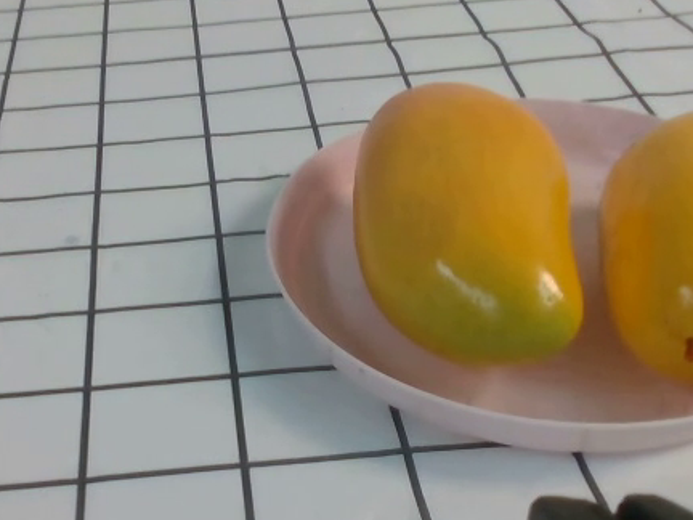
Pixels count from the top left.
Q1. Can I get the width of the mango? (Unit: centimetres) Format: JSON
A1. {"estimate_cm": 6.3}

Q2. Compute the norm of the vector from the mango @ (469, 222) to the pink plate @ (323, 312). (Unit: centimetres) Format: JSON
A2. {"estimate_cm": 6.8}

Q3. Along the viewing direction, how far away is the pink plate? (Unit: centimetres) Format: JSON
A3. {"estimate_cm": 33.3}

